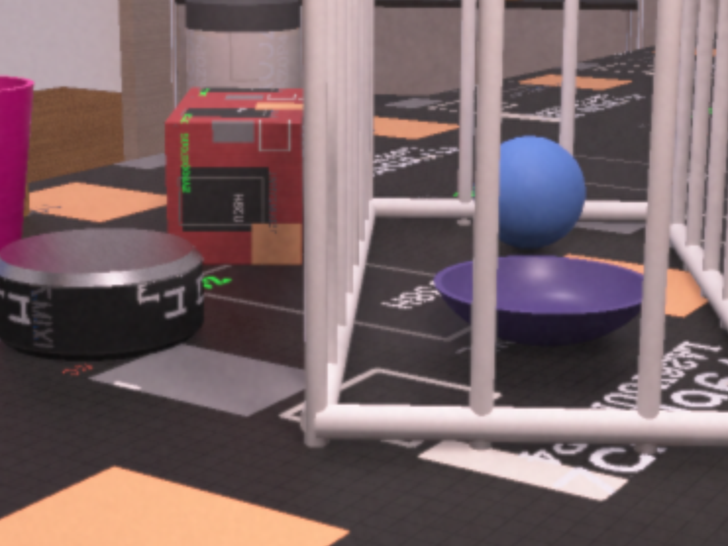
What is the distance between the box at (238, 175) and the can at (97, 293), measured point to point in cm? Estimated: 16.0 cm.
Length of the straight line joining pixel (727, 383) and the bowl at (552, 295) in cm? Just about 11.1 cm.
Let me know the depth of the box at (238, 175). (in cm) Approximately 70.3 cm.
